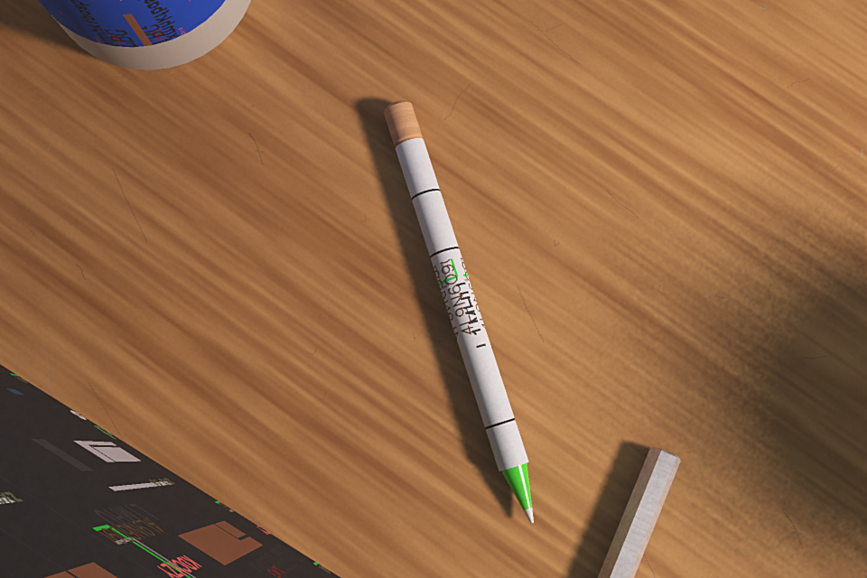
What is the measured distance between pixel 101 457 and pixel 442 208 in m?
0.099

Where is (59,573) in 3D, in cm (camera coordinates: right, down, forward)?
(-4.6, 3.5, 12.4)

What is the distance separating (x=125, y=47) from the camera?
24.7cm

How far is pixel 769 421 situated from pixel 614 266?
0.176 ft

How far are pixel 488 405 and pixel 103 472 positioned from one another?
9.0 cm

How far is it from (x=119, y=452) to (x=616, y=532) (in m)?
0.117

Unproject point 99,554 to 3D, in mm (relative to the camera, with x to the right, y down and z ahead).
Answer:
(-47, 37, 142)

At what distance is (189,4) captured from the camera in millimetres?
236

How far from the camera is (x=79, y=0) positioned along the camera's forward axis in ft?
0.727

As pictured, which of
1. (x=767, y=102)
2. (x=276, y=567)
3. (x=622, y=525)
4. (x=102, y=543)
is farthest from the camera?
(x=767, y=102)

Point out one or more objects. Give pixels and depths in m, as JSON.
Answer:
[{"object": "pen", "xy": [460, 301], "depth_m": 0.244}]

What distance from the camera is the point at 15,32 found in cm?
26.3

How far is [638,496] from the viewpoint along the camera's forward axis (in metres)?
0.238

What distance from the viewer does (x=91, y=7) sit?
0.225m

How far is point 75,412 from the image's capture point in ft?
0.803

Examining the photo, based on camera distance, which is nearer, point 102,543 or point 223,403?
point 102,543

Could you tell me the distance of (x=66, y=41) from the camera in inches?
10.34

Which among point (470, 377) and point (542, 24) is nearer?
point (470, 377)
